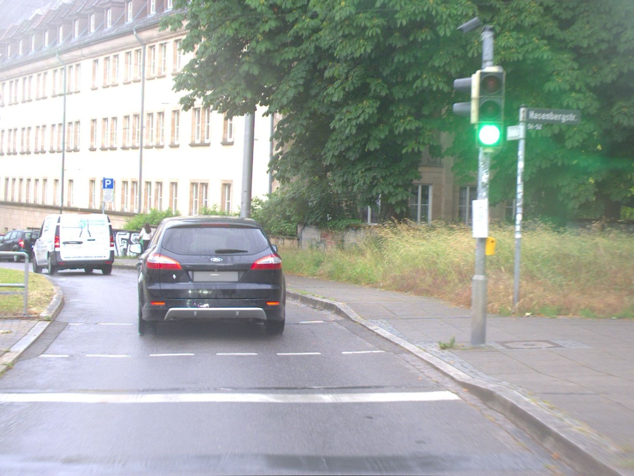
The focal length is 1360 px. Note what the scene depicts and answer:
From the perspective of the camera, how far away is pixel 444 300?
2224 centimetres

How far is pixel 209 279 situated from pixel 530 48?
51.3ft

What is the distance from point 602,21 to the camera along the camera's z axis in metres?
30.5

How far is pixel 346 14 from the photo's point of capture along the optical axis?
96.5 feet

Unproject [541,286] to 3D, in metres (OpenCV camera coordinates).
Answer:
(3.23, 0.69, 19.55)

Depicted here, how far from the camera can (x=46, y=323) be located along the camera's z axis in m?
18.0

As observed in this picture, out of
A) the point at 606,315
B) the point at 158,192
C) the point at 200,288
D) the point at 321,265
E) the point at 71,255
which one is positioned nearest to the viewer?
the point at 200,288

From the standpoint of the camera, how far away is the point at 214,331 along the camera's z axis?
1581 cm

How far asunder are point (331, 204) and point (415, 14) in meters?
24.3

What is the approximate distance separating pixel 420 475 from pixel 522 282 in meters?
11.9

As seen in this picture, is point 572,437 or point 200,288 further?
point 200,288

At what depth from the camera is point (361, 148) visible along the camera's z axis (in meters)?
33.7

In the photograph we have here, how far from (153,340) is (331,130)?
2117cm

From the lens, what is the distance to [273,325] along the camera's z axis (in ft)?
53.8

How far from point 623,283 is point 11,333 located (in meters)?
9.14

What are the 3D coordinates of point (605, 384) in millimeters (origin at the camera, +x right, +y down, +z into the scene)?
(2446, 1238, 11516)

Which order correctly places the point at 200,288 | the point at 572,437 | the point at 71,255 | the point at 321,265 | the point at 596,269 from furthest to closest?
the point at 71,255 > the point at 321,265 > the point at 596,269 > the point at 200,288 > the point at 572,437

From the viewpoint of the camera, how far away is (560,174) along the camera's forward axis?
3442 centimetres

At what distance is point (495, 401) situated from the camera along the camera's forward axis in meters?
10.7

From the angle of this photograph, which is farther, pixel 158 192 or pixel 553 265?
pixel 158 192

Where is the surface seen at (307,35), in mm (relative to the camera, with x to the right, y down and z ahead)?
(-237, -5154, 34746)

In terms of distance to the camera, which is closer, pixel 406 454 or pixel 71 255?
pixel 406 454

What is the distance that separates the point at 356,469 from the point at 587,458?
1379mm
